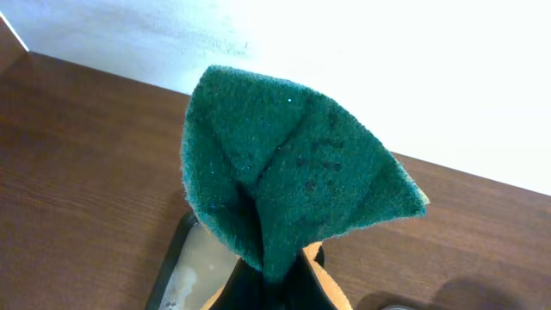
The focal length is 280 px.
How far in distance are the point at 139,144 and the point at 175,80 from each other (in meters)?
0.127

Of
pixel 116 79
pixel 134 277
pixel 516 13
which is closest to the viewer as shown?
pixel 516 13

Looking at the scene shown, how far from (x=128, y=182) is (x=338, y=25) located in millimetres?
362

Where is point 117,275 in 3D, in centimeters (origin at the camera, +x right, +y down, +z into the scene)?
(-19.9, 15.0, 34.7)

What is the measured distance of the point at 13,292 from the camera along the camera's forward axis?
1.068 feet

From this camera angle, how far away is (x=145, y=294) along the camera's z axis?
13.40 inches

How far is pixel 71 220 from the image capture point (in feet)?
1.232

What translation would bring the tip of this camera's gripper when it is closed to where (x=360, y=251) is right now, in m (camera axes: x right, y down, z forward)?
(0.123, 0.104, 0.308)

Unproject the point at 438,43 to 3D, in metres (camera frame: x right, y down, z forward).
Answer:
(0.190, -0.132, 0.324)

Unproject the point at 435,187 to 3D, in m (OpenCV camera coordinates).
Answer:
(0.273, 0.053, 0.476)

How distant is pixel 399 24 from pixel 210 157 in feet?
1.070

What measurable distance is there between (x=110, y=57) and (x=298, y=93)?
1.698 ft

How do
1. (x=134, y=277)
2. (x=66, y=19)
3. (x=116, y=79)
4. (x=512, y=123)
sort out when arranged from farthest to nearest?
(x=116, y=79)
(x=66, y=19)
(x=512, y=123)
(x=134, y=277)

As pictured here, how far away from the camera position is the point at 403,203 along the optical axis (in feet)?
0.226

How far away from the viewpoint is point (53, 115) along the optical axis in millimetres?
454

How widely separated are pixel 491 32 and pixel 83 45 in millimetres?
588

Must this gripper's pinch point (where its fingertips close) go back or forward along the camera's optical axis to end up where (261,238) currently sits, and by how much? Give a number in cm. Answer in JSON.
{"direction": "back", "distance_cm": 1.7}

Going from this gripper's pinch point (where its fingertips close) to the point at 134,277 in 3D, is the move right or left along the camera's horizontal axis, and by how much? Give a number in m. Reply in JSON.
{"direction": "left", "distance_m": 0.177}

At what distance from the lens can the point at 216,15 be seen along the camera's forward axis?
1.192 feet

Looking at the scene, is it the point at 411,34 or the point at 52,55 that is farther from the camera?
the point at 52,55

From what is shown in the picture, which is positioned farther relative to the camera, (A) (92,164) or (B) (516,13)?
(A) (92,164)

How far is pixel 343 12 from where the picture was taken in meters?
0.321

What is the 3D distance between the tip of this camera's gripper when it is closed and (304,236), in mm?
26

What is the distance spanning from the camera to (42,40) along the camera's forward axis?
482mm

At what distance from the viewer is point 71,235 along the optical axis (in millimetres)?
365

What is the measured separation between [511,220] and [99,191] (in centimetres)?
65.5
